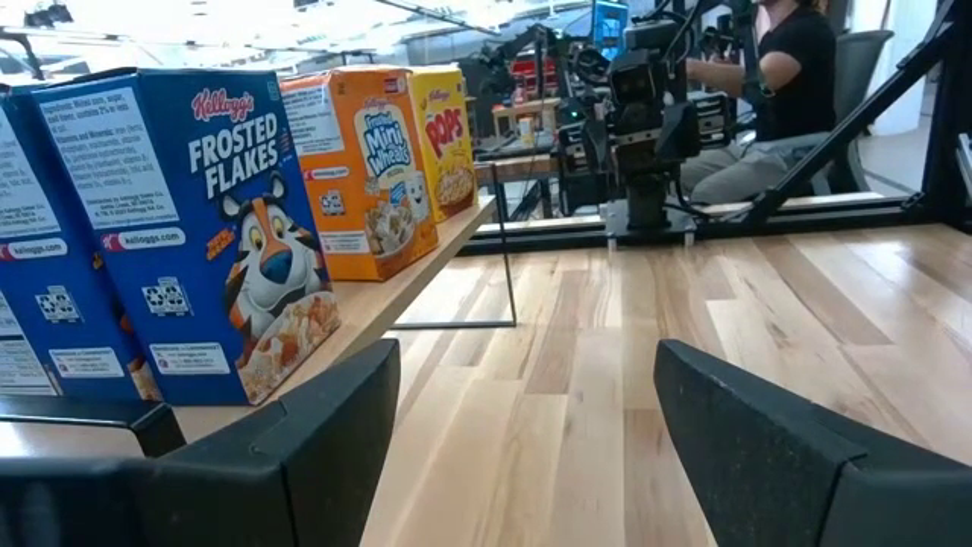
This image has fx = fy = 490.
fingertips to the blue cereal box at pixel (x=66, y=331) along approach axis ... 7.0 cm.
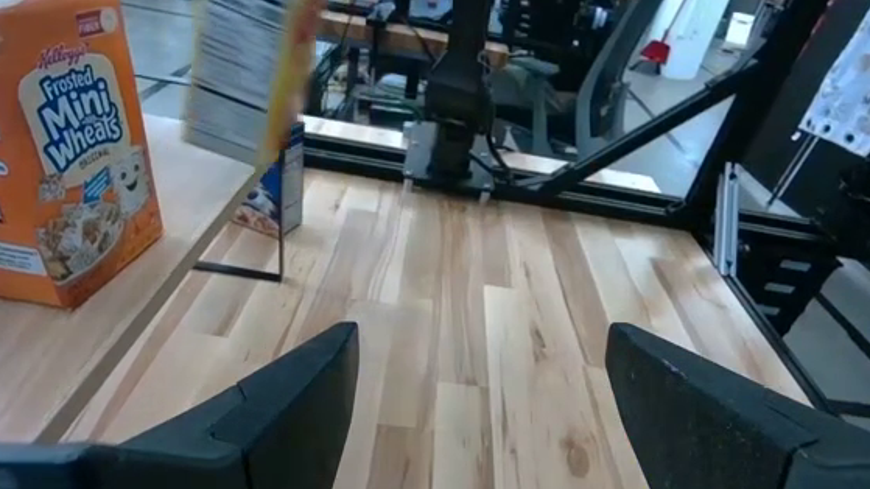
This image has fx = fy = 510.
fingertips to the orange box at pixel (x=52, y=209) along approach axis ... 9.7 cm.
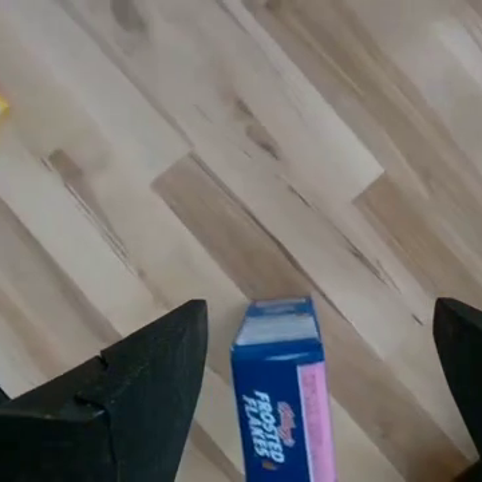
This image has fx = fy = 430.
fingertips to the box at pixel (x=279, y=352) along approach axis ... 6.3 cm.
